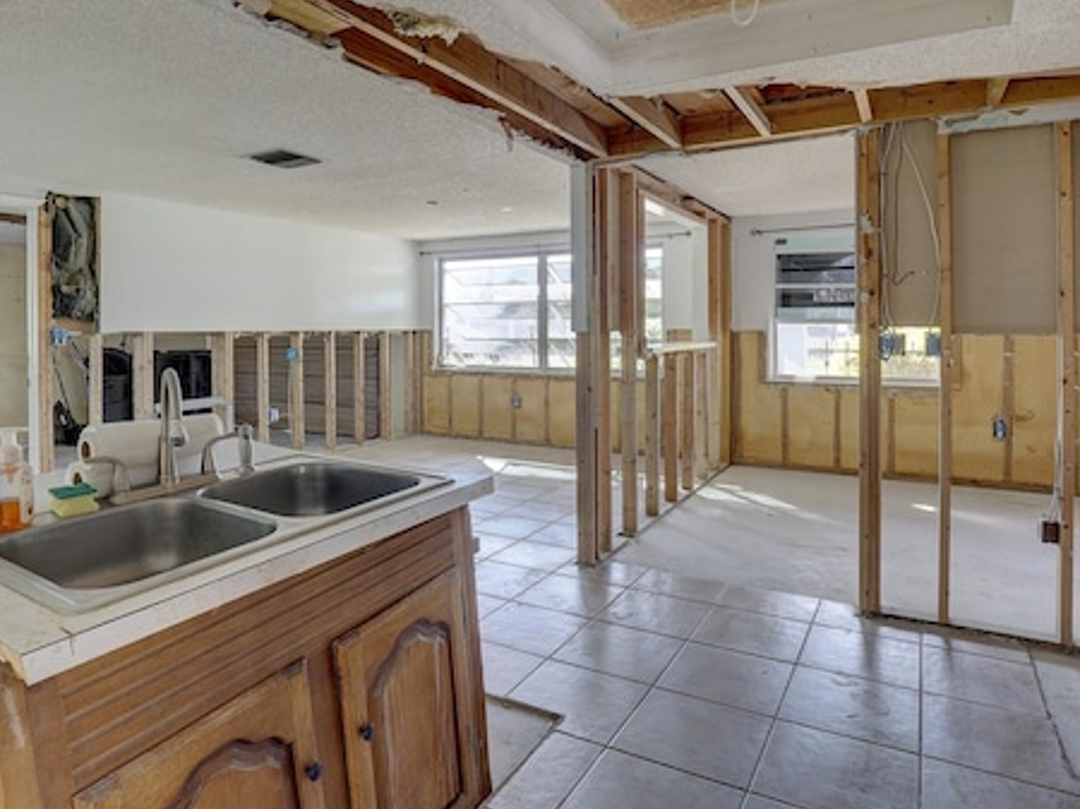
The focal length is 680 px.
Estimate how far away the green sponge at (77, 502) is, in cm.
168.0
